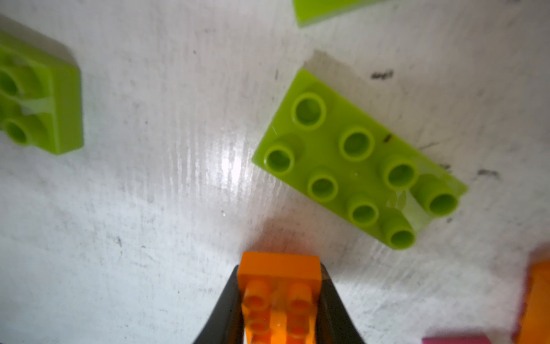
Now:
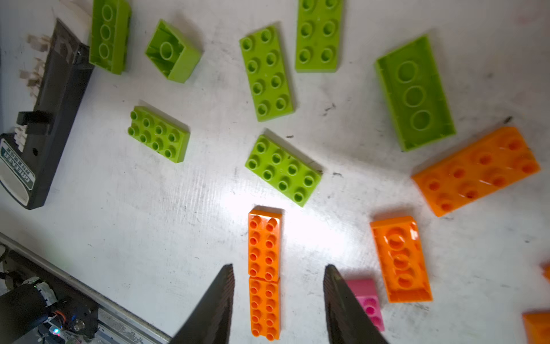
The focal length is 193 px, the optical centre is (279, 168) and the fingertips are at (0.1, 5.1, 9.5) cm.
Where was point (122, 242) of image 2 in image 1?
[14, 289]
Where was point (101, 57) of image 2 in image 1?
out of view
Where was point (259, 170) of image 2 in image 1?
[299, 175]
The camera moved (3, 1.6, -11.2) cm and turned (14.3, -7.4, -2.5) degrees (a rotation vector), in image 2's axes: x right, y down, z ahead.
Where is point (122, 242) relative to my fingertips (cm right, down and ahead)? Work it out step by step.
Match in image 1: (14, 289)
Lens distortion: small
Corrected for the turn = (14, 289) rotated by (-14.3, 7.4, 2.5) degrees = (30, 328)
Disparity in x = 30 − 122 = -92 px
Pixels from centre = 30 − 279 = -249 px
Depth = (focal length × move right − pixels from centre × move ahead) / disparity = (193 × 3 − (-249) × (-11.2)) / (-92) = (579 − 2788.8) / (-92) = -2209.8 / (-92) = 24.0 cm
Right of the camera ≈ -19.6 cm
Down from the camera ≈ 8.6 cm
From the fingertips = (right, down, depth) − fingertips = (-19.6, 8.6, 24.0) − (0.1, 5.1, 9.5) = (-19.7, 3.5, 14.5) cm
Between the fingers? no
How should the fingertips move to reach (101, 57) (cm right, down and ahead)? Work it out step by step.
Match in image 1: out of view, so can't triangulate
Depth by eye ≈ 18.4 cm
Right of the camera ≈ -17.0 cm
Down from the camera ≈ -9.9 cm
From the fingertips = (right, down, depth) − fingertips = (-17.0, -9.9, 18.4) − (0.1, 5.1, 9.5) = (-17.1, -15.0, 8.9) cm
Between the fingers? no
